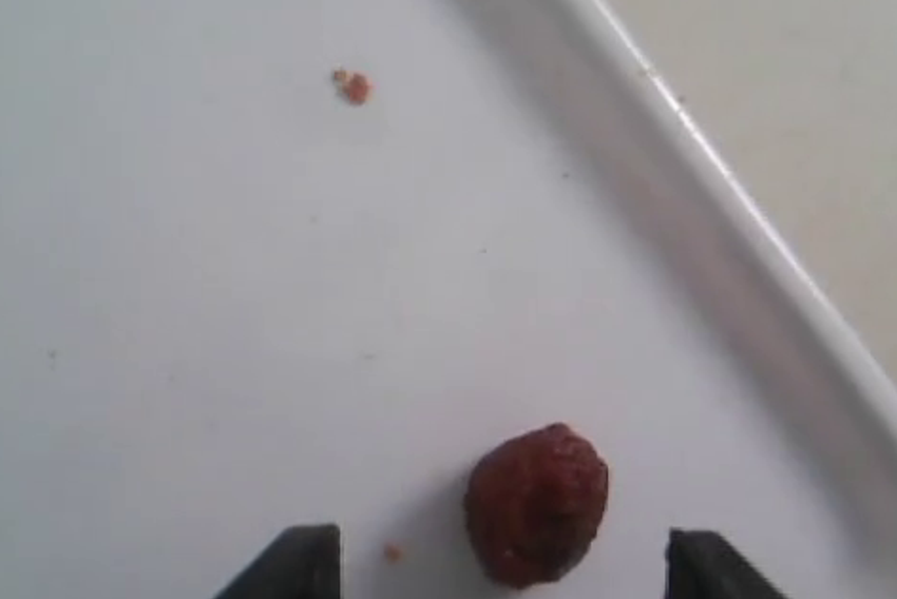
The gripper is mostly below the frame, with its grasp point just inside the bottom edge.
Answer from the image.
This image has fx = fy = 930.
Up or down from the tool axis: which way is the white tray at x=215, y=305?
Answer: Go up.
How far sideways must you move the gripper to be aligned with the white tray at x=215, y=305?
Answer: 0.051 meters left, more or less.
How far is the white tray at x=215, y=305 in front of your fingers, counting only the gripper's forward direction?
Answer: 0.051 meters along the approach axis.
